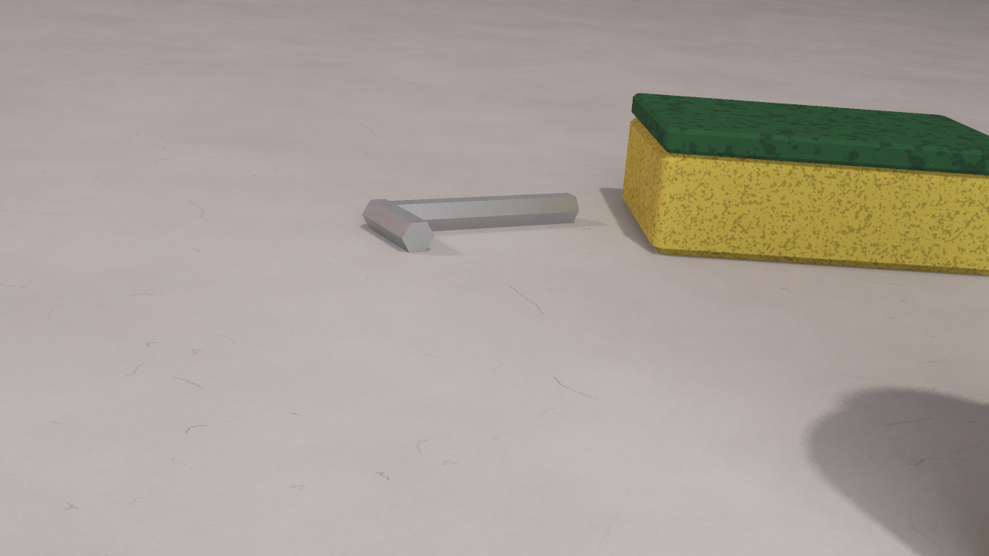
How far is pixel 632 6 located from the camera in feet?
3.59

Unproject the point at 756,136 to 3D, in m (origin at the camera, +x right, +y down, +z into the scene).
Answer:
(0.062, -0.033, 0.308)

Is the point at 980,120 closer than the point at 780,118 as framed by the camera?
No

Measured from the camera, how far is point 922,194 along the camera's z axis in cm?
31.4

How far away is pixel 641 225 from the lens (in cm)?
33.2

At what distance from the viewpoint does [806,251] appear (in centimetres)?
31.6

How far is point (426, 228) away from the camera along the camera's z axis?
0.30 m

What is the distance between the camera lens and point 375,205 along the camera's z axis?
31.4cm

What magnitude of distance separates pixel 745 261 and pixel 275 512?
0.17 m

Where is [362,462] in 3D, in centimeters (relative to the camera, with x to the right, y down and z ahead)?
(-1.9, 2.7, 19.0)

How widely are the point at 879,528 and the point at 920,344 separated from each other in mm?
91

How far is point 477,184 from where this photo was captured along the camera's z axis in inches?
14.82

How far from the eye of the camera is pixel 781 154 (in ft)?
1.01

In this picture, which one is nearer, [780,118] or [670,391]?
[670,391]

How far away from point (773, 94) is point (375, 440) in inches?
18.22

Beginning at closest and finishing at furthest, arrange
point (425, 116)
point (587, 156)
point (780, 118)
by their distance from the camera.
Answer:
point (780, 118) → point (587, 156) → point (425, 116)

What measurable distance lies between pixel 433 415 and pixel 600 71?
1.531ft
